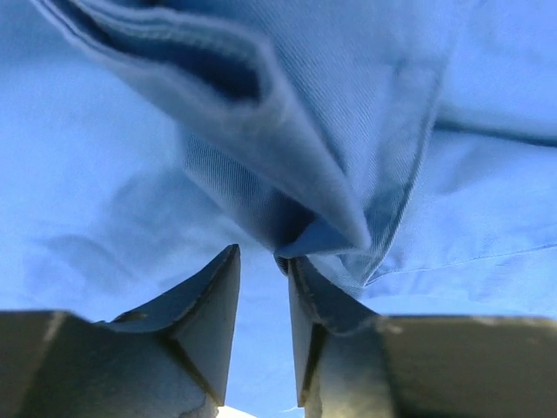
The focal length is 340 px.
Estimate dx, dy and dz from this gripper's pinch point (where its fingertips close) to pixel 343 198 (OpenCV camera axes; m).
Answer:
(0.037, -0.024, 0.017)

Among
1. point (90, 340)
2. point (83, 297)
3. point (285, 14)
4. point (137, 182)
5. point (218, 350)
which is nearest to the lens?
point (90, 340)

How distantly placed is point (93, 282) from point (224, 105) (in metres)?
0.150

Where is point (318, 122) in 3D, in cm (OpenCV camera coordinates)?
(1.9, -4.1, 15.3)

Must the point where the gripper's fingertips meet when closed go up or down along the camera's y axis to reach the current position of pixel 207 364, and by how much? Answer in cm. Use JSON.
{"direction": "down", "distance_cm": 1.9}

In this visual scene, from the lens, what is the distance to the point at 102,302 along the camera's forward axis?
0.229m

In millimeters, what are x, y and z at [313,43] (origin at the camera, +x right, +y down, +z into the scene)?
(15, -69, 139)

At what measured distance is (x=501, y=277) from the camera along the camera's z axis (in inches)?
8.44

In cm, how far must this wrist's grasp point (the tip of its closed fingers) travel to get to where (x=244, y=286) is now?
7.9

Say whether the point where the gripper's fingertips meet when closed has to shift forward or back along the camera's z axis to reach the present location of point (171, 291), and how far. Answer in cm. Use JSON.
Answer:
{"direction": "back", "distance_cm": 5.6}

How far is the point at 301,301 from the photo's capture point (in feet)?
0.290

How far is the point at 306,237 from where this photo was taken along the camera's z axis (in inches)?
6.76

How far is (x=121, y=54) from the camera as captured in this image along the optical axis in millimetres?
147

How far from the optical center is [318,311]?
78 mm

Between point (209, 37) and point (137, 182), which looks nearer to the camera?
point (209, 37)

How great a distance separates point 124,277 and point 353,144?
0.537 ft

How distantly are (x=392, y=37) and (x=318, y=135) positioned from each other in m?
0.050

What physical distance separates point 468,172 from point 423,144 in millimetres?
31

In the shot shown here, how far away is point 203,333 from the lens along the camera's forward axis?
0.078m

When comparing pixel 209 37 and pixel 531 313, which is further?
pixel 531 313

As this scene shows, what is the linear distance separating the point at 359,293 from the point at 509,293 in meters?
0.098

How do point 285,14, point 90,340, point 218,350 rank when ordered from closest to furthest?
1. point 90,340
2. point 218,350
3. point 285,14

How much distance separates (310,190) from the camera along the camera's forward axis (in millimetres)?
167

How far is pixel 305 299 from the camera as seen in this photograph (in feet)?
0.287

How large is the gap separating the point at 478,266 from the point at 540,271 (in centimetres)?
3.9

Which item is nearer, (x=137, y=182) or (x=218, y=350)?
(x=218, y=350)

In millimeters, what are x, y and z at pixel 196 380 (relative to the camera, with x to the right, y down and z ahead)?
(-17, 35, 71)
